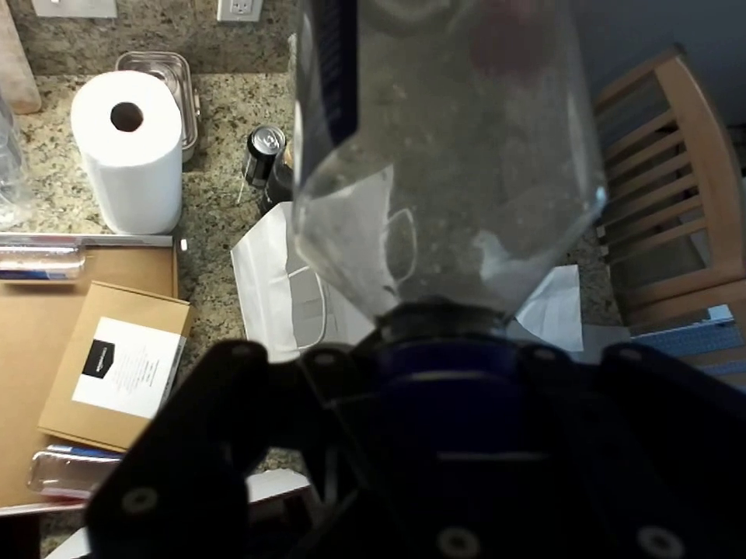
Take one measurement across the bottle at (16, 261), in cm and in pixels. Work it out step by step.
True size ≈ 6.1 cm
Endpoints: (15, 282), (17, 242)
Size in the image = √((17 − 15)² + (282 − 242)²) = 40 px
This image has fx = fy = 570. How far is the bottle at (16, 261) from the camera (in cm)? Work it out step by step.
Distance = focal length × true size ÷ size in the image = 570 × 6.1 ÷ 40 = 86.9 cm
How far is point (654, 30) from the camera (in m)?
1.072
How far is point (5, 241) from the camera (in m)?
0.874
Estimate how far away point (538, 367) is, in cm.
12.3
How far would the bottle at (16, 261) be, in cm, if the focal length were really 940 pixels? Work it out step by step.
Distance = focal length × true size ÷ size in the image = 940 × 6.1 ÷ 40 = 143.3 cm
